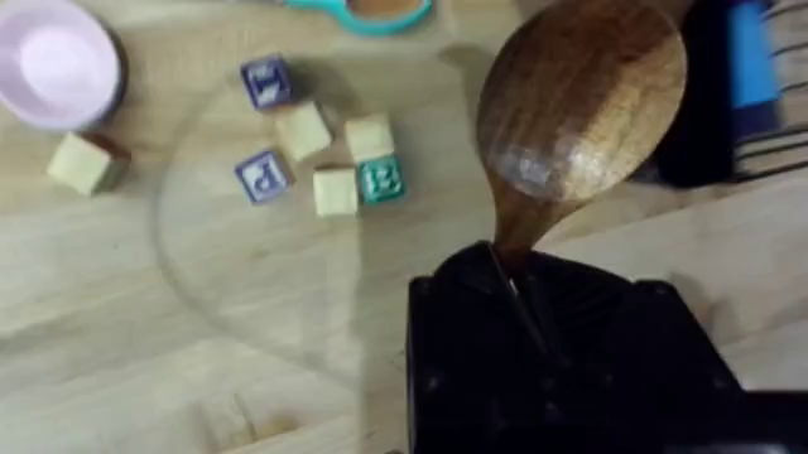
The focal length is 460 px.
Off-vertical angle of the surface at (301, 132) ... 87°
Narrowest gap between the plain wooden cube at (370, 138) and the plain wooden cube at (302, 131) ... 9 mm
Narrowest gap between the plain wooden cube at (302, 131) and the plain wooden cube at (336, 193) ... 12 mm
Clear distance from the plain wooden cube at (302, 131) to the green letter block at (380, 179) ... 26 mm
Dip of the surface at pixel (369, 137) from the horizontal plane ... 2°
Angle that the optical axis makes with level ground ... 79°
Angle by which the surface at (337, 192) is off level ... 3°
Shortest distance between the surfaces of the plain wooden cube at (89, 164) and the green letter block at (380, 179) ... 156 mm
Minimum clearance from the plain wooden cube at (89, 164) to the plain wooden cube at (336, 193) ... 125 mm
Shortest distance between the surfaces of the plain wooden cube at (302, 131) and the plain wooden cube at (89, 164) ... 101 mm
